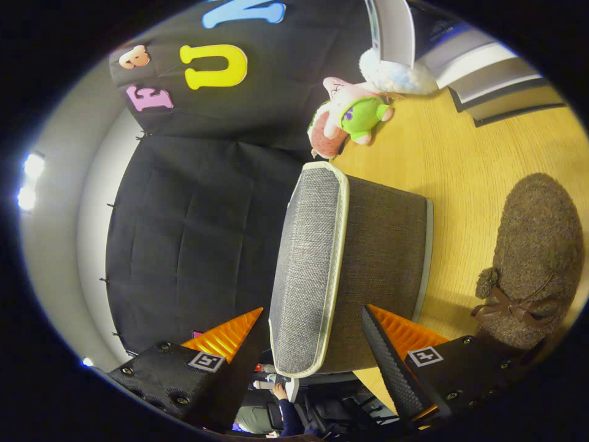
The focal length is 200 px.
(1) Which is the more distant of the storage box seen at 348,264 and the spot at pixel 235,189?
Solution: the spot at pixel 235,189
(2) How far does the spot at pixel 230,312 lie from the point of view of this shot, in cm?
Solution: 98.2 centimetres
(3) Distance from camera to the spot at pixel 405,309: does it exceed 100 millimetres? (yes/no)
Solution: yes
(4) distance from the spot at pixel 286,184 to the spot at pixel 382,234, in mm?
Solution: 1003 millimetres
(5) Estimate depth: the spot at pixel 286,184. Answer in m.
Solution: 1.155 metres
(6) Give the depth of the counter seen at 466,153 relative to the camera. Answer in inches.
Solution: 6.3 inches
